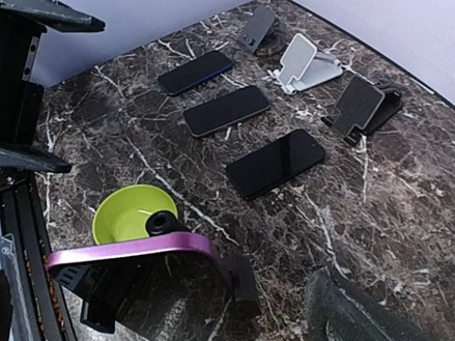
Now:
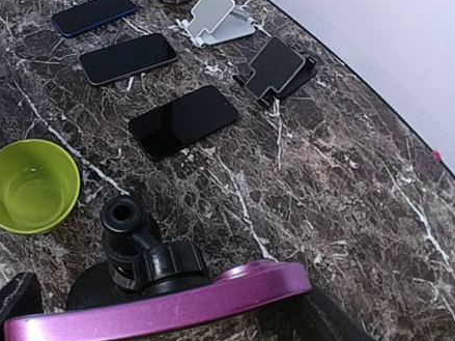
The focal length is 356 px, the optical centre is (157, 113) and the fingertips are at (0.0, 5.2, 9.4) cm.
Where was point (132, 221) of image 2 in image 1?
[165, 226]
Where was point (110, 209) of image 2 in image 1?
[153, 219]
